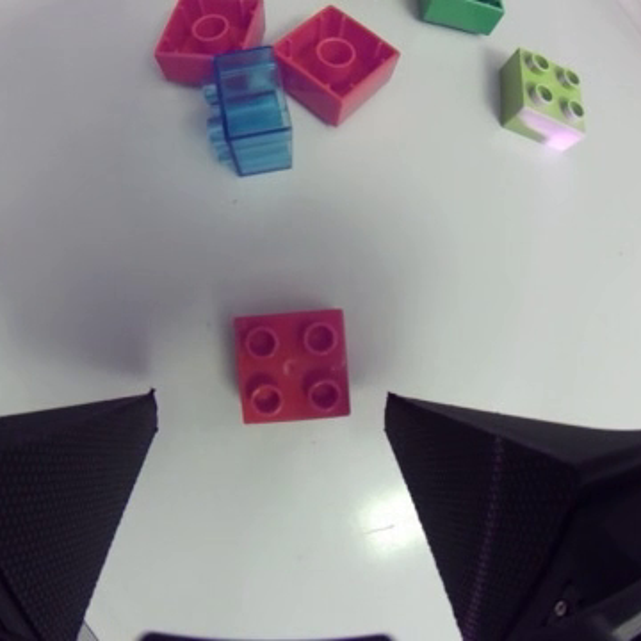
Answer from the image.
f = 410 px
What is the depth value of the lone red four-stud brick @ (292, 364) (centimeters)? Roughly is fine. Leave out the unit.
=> 11
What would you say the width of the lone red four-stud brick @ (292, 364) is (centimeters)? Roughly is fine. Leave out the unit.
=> 3
